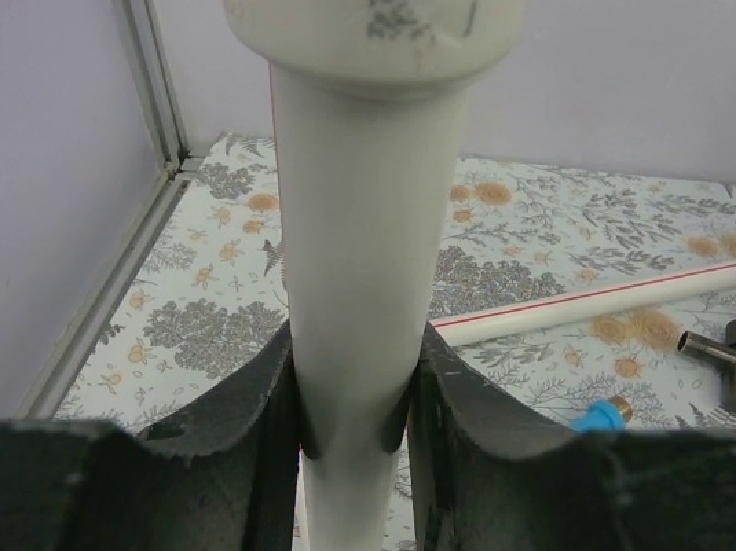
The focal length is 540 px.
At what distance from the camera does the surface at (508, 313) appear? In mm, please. 470 mm.
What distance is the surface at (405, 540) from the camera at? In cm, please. 35.3 cm.
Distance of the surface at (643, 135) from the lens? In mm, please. 605 mm.
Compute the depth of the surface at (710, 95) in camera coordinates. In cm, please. 56.4 cm.
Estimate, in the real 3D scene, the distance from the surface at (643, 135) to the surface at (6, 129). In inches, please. 24.7 in.
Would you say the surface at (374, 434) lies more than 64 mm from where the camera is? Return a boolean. True
